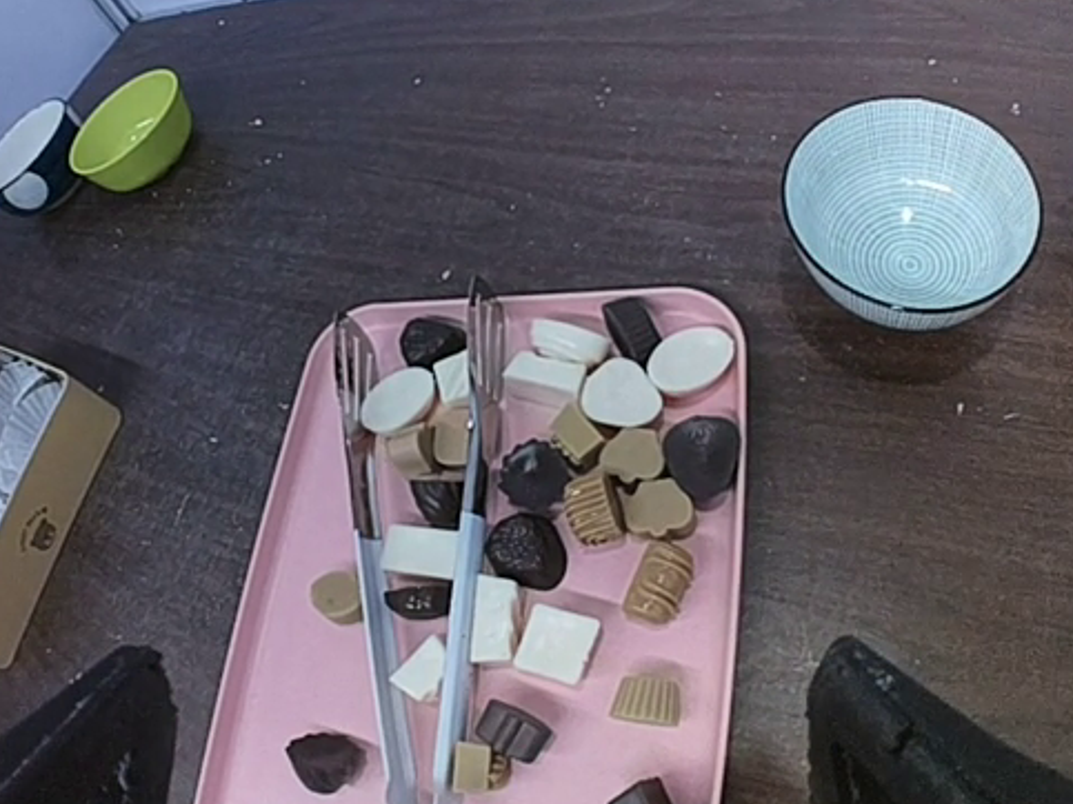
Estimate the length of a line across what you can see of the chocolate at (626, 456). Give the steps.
Actual size ≈ 2.5 cm
Edges: (600, 456), (663, 456)
Apparent size = 663 - 600 = 63 px
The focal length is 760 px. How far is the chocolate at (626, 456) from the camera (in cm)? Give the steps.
Distance from the camera = focal length · actual size / apparent size = 760 · 2.5 / 63 = 30.2 cm
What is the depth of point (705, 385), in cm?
30.4
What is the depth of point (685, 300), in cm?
33.4
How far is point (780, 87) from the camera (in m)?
0.399
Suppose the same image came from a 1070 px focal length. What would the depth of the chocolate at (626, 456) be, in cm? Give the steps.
Distance from the camera = focal length · actual size / apparent size = 1070 · 2.5 / 63 = 42.5 cm
